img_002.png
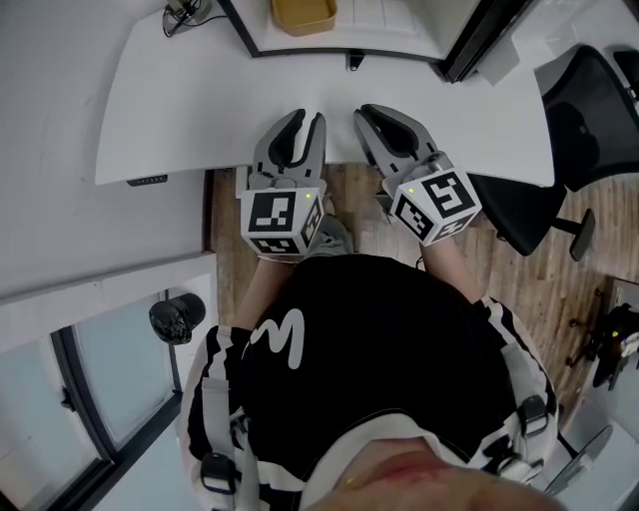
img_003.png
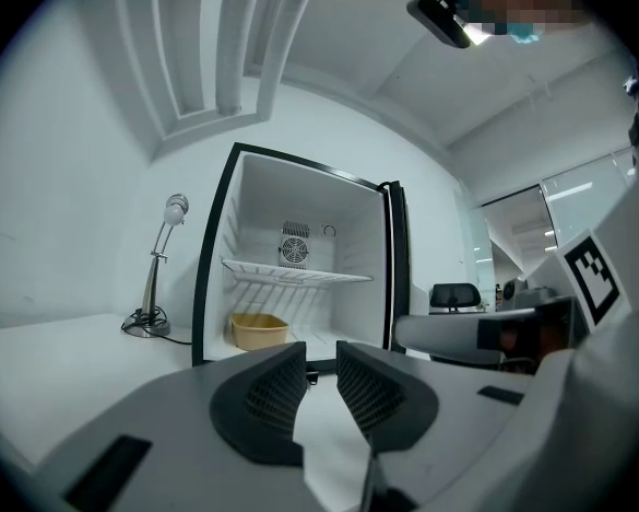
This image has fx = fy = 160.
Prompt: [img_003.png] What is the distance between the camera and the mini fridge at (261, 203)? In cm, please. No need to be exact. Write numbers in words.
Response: Fifty centimetres.

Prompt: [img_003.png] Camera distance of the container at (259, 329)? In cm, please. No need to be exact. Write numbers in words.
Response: Twenty-eight centimetres.

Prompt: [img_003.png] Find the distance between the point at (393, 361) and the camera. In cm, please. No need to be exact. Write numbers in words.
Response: Seven centimetres.

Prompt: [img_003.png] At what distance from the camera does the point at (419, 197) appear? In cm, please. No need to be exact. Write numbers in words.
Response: One hundred sixteen centimetres.

